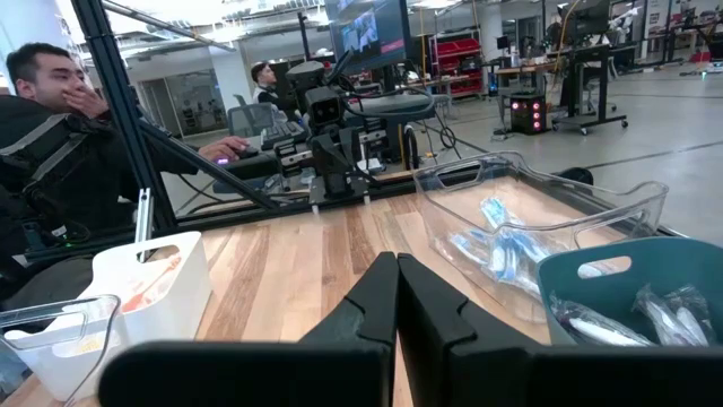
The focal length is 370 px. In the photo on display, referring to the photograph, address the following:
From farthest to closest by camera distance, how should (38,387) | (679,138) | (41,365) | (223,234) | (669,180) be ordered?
1. (679,138)
2. (669,180)
3. (223,234)
4. (38,387)
5. (41,365)

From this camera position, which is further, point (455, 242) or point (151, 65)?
point (151, 65)

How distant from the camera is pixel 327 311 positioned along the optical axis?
422mm

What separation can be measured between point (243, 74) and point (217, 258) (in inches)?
175.82

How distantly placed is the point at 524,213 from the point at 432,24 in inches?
194.74

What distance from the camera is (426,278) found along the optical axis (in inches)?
3.37

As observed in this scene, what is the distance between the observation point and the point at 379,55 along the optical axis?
1061 millimetres

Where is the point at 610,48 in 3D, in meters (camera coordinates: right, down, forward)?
(2.702, -1.723, 3.974)

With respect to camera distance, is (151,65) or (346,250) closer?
(346,250)

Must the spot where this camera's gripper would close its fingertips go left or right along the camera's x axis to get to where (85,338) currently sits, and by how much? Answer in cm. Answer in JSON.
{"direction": "left", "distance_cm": 26.0}

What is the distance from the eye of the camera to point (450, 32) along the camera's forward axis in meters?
4.920

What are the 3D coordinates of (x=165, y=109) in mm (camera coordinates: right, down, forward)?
(-2411, -1181, 4456)

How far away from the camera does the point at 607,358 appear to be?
35 mm

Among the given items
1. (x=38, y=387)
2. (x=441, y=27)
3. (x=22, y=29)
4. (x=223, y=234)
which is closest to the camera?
(x=38, y=387)

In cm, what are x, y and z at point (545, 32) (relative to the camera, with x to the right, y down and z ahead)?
(223.1, -212.9, 446.9)

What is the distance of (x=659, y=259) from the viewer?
0.309m

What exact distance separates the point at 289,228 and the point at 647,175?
10.700 ft

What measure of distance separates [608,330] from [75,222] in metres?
0.917

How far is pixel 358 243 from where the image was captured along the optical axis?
1.903 feet

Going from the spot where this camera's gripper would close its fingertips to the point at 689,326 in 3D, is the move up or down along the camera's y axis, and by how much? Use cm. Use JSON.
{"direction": "down", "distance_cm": 7.4}

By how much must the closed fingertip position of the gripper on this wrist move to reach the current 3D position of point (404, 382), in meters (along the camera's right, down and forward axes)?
(0.025, 0.129, 0.198)

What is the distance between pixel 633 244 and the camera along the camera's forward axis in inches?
12.13

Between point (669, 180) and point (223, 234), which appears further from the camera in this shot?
point (669, 180)

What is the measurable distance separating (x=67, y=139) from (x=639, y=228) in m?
1.022

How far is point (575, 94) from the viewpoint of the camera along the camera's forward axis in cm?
442.5

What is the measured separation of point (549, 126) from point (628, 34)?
1857mm

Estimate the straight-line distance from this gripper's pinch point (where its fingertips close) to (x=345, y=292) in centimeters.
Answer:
35.8
